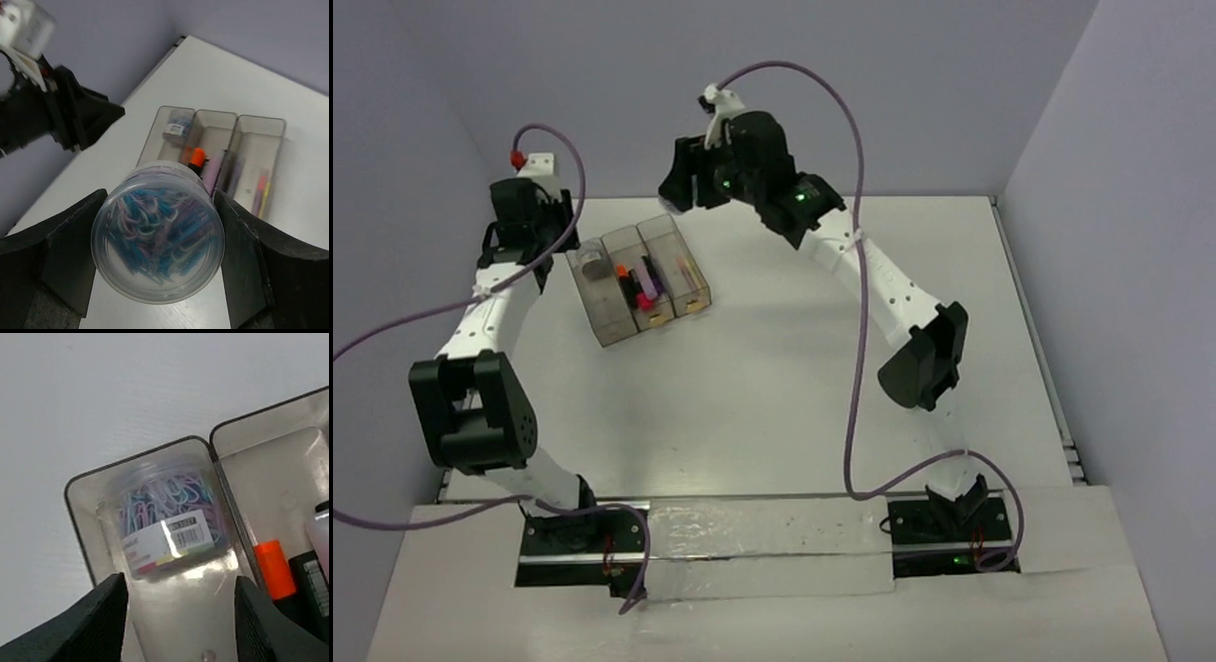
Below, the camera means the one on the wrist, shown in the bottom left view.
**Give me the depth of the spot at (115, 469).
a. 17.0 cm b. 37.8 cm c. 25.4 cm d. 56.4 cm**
c.

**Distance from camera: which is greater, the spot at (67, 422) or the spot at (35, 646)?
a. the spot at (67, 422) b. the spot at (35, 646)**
a.

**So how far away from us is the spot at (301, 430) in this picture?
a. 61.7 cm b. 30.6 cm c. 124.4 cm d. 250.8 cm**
b.

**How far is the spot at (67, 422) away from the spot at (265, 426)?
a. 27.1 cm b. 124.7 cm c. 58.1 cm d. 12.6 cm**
d.

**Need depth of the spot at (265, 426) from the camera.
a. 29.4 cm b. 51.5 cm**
a.

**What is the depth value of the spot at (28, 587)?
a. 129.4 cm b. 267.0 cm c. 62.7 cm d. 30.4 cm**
d.

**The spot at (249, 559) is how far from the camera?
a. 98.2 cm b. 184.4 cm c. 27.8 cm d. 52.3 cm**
c.

